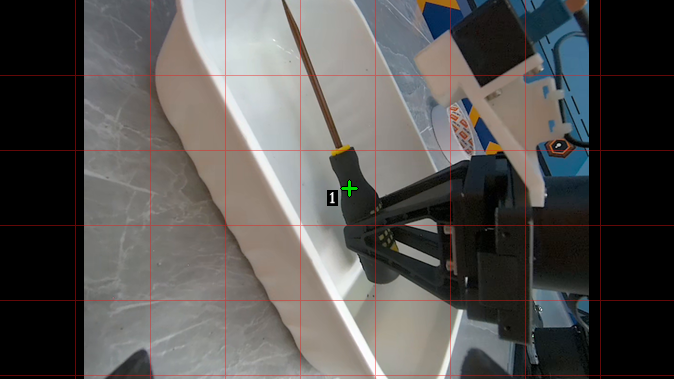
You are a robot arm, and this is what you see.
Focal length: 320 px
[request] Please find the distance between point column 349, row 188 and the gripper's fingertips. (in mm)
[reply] 139 mm
